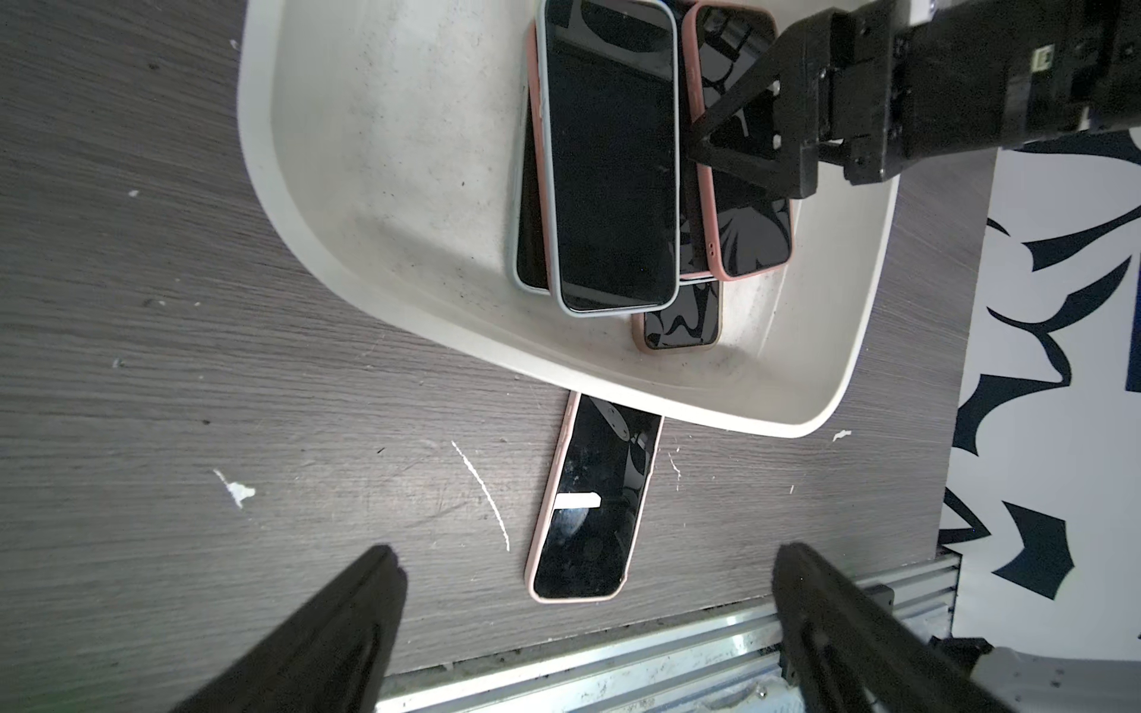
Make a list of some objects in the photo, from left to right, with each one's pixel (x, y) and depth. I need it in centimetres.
white plastic bin: [379, 138], 20.0 cm
smartphone: [528, 263], 22.8 cm
smartphone: [584, 539], 26.9 cm
smartphone: [608, 147], 21.3 cm
smartphone: [693, 319], 29.2 cm

